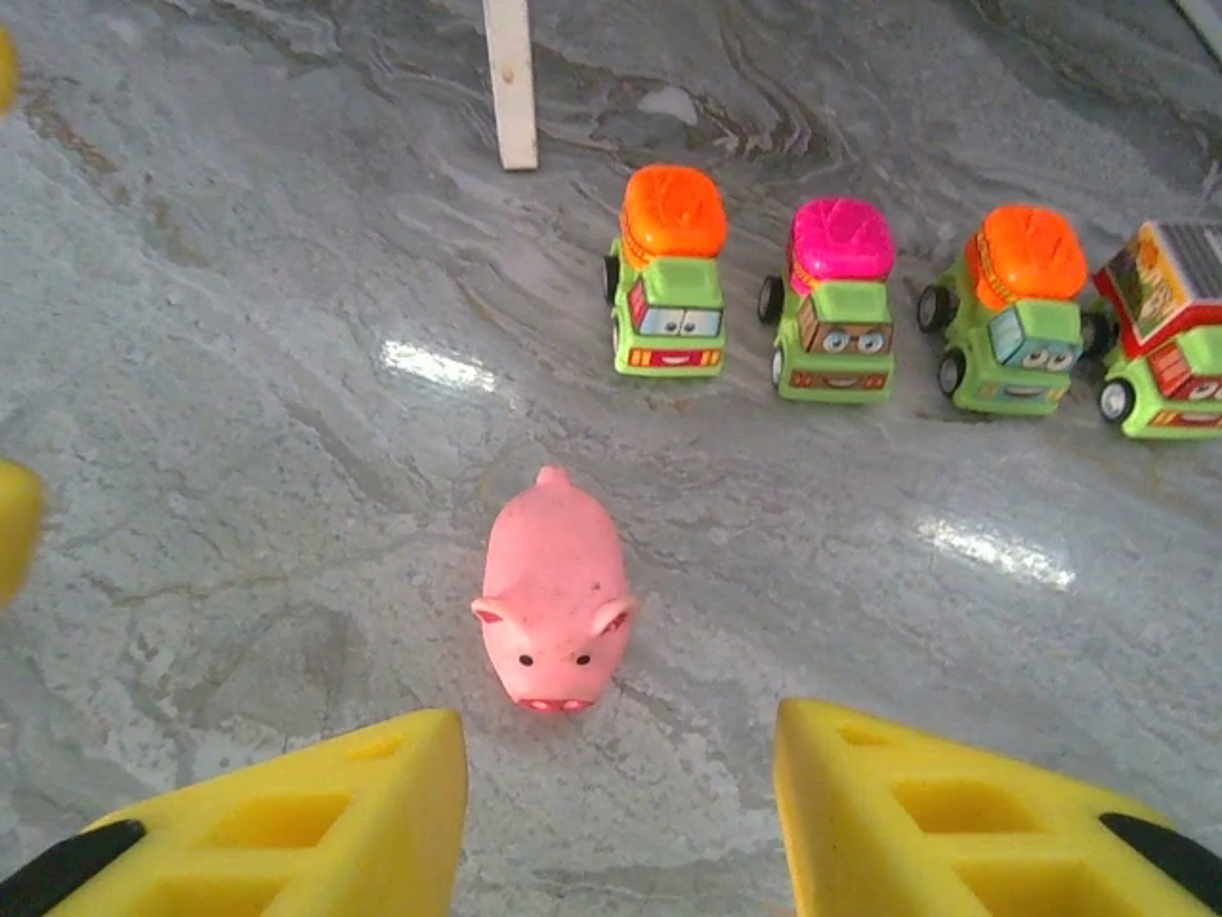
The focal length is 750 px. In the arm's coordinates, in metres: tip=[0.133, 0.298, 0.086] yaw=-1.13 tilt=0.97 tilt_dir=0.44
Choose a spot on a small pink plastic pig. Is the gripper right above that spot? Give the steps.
Small pink plastic pig: at (558, 610)
Spot straight below the gripper: (619, 802)
Error right in the picture ≈ -0.012 m
Error up in the picture ≈ 0.032 m
Picture right, in the arm's axes = (cos(yaw), sin(yaw)) = (cos(-1.13), sin(-1.13)) = (0.427, -0.904)
Picture up, in the arm's axes = (-sin(yaw), cos(yaw)) = (0.904, 0.427)
Move = error right · picture right + error up · picture up = -0.012 · (0.427, -0.904) + 0.032 · (0.904, 0.427) = (0.024, 0.025) m
New position = tip + move = (0.133, 0.298) + (0.024, 0.025) = (0.157, 0.323) m
Length of the move = √(0.024² + 0.025²) = 0.035 m
Lined up (within 0.02 m)? 0.035 ≥ 0.02, so no
